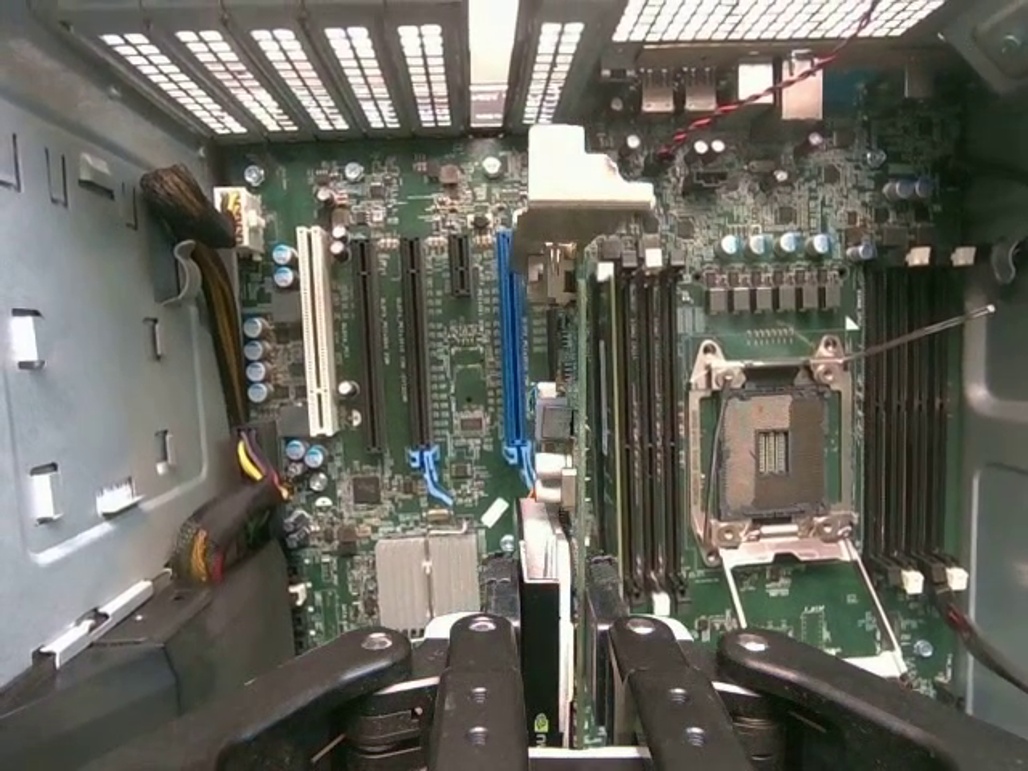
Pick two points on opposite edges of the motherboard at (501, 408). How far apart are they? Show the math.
True size ≈ 31.6 cm
Endpoints: (255, 420), (956, 387)
Apparent size = √((956 - 255)² + (420 - 387)²) = 702 px
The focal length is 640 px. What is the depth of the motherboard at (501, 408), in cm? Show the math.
Depth = focal length · true size / apparent size = 640 · 31.6 / 702 = 28.8 cm
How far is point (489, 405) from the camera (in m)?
0.279
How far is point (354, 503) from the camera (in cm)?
27.9
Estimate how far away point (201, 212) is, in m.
0.203
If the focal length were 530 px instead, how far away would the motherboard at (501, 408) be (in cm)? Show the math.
Depth = focal length · true size / apparent size = 530 · 31.6 / 702 = 23.9 cm
